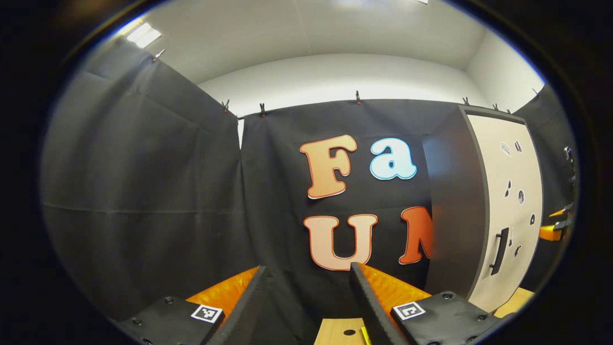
What depth does the camera see the point at <259, 128> at? A rough figure will do.
approximately 105 centimetres
What depth does the camera see the point at <249, 95> at? A rough figure will do.
approximately 157 centimetres
What depth does the camera see the point at <241, 307> at? A rough figure will do.
approximately 7 centimetres
What depth does the camera see the point at <189, 182> at? A rough figure will do.
approximately 54 centimetres
What depth does the camera see the point at <190, 185> at? A rough figure will do.
approximately 54 centimetres
